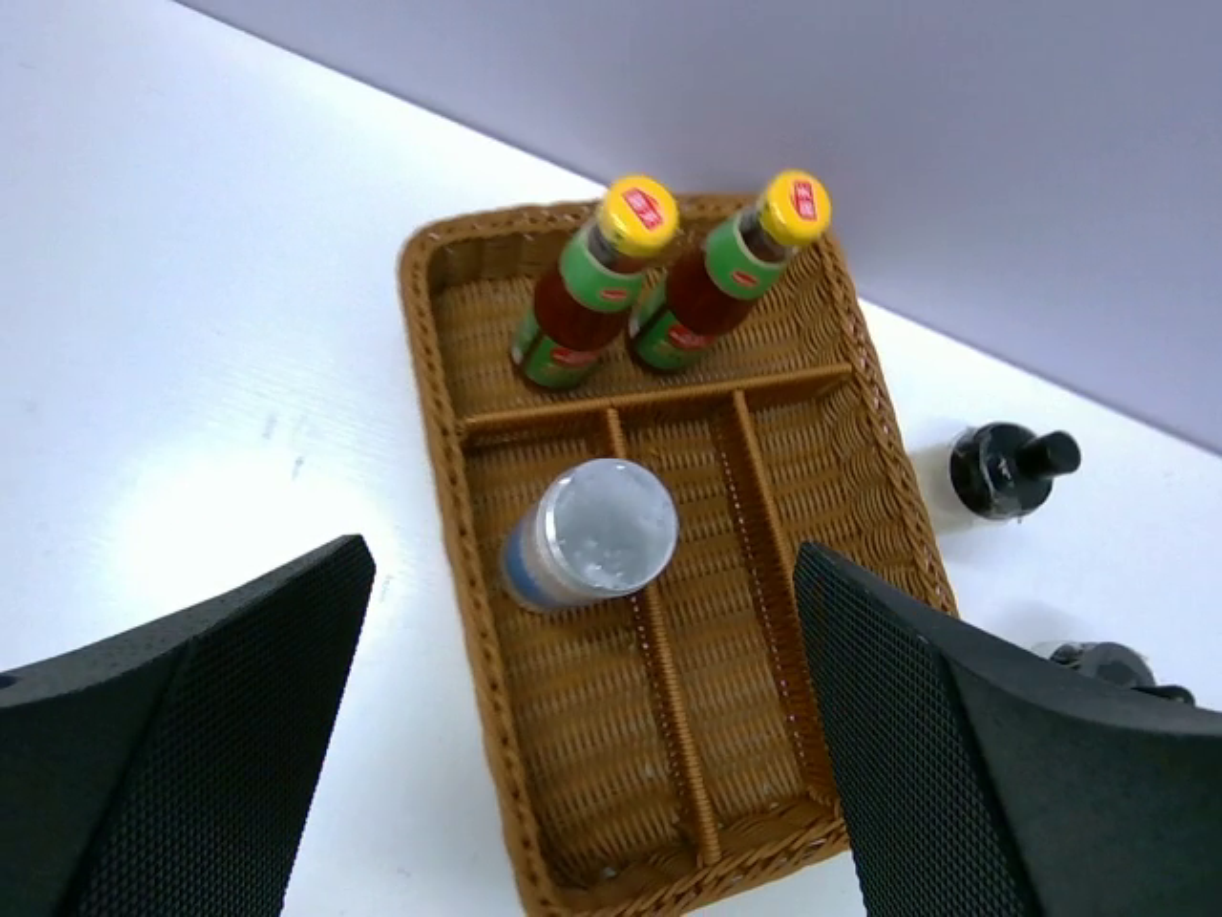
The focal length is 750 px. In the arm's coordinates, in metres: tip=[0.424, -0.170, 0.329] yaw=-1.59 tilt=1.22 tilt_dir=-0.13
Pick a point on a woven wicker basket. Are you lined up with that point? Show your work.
Woven wicker basket: pixel (655, 740)
Going straight down, the gripper lands at: (447, 653)
Gap right in the picture ≈ 0.125 m
Gap up in the picture ≈ -0.046 m
Picture right, in the arm's axes = (cos(yaw), sin(yaw)) = (cos(-1.59), sin(-1.59)) = (-0.019, -1.000)
Picture up, in the arm's axes = (-sin(yaw), cos(yaw)) = (1.000, -0.019)
Move = gap right · picture right + gap up · picture up = 0.125 · (-0.019, -1.000) + (-0.046) · (1.000, -0.019) = (-0.048, -0.124) m
Goal = tip + move = (0.424, -0.170) + (-0.048, -0.124) = (0.376, -0.294) m
Distance to move = √((-0.048)² + (-0.124)²) = 0.133 m
Lined up (within 0.02 m)? 0.133 ≥ 0.02, so no
